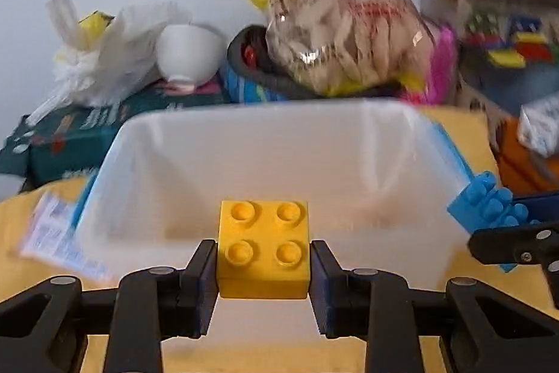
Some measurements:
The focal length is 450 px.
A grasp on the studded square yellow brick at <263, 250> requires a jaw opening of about 28mm.
